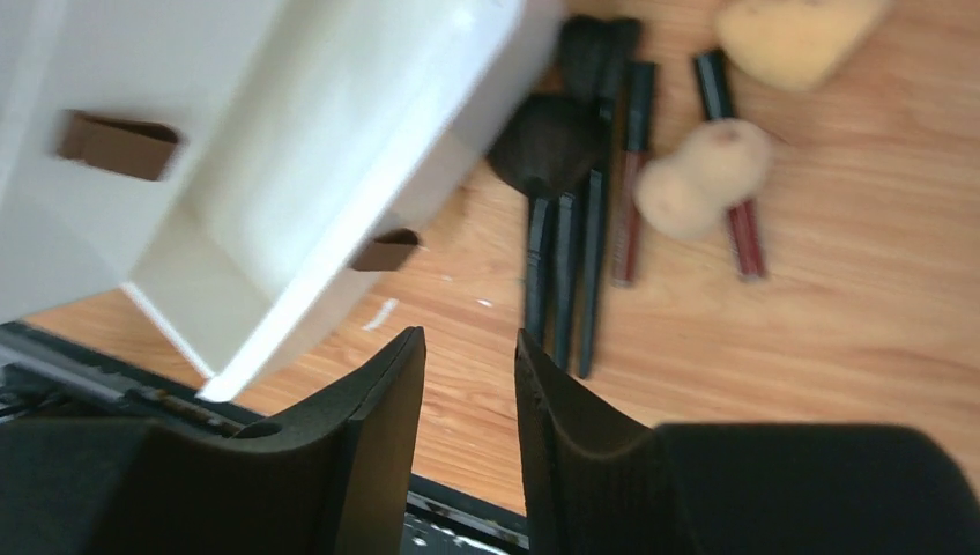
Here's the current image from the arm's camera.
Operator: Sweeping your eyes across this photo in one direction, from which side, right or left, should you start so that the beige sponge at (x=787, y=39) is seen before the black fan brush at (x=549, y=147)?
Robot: right
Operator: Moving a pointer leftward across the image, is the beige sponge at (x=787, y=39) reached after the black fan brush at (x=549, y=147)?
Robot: no
